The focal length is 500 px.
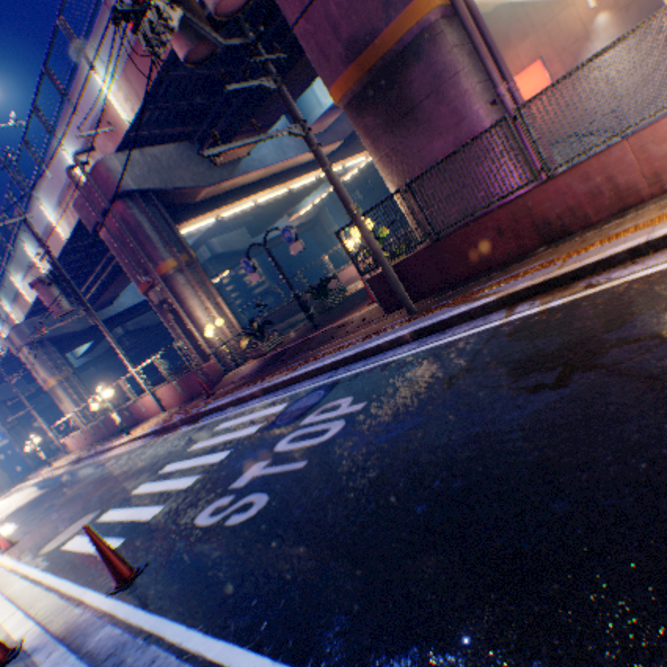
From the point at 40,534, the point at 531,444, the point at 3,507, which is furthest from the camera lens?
the point at 3,507

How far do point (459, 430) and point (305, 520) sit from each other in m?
1.69

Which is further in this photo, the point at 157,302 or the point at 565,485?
the point at 157,302

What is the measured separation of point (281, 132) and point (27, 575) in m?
9.35

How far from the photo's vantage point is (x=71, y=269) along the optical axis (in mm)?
31778

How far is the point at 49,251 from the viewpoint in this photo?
21811 mm

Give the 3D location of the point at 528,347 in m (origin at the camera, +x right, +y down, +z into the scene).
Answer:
(2.18, 0.16, 5.41)

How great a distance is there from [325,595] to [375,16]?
10.6m

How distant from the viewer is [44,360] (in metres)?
37.0

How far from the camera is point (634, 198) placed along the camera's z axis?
7.25m

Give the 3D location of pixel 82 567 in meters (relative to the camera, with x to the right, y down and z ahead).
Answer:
(-3.77, 3.56, 8.01)

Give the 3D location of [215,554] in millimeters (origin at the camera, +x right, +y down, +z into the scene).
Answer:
(-1198, 2299, 5321)

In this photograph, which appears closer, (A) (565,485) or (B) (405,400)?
(A) (565,485)

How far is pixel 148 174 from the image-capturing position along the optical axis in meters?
20.2

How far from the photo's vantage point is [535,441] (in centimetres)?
361

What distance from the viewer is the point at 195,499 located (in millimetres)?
7751

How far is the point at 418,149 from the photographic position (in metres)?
11.0

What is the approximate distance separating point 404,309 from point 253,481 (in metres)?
5.60

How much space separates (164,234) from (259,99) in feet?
20.4

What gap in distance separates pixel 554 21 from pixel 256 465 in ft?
81.6

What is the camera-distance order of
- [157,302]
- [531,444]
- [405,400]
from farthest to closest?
[157,302] → [405,400] → [531,444]

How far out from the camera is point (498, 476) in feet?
11.5
